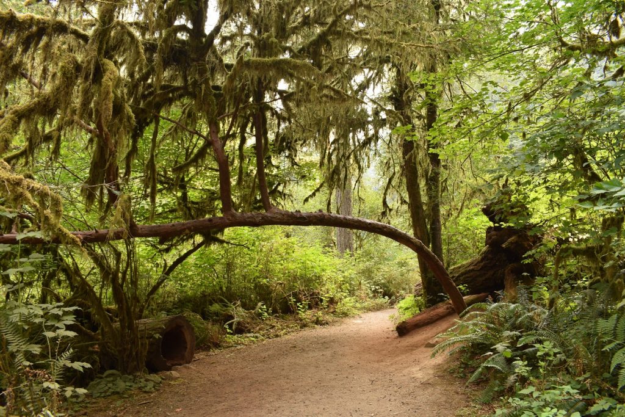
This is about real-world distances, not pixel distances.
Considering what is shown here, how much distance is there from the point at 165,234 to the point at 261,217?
141cm

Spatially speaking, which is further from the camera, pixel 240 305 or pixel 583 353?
pixel 240 305

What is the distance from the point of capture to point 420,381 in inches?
229

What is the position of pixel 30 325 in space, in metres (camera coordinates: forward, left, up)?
(4.64, 3.15, -1.31)

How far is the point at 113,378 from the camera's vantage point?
6230 millimetres

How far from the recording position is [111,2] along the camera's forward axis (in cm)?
463

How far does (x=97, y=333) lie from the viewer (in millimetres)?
6520

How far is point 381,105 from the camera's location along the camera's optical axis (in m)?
8.95

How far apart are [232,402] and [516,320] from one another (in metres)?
3.98

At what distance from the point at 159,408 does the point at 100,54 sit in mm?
4455

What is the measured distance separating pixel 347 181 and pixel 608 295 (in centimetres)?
577

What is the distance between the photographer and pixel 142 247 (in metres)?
9.38

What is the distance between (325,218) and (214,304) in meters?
4.97

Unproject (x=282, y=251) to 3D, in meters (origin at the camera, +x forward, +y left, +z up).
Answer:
(12.71, 0.91, -1.33)

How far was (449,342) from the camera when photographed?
547cm

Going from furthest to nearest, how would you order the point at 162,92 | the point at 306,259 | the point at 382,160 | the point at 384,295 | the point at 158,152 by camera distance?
the point at 384,295 > the point at 306,259 > the point at 382,160 > the point at 158,152 > the point at 162,92

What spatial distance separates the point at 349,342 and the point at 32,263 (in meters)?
6.23

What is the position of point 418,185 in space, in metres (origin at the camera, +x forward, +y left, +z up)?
(9.44, -2.41, 0.51)

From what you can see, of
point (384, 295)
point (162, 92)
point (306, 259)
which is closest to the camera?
point (162, 92)

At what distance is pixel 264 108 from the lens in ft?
22.1

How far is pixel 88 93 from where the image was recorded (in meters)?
4.39

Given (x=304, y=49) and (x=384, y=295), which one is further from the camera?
(x=384, y=295)

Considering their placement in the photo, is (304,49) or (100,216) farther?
(304,49)
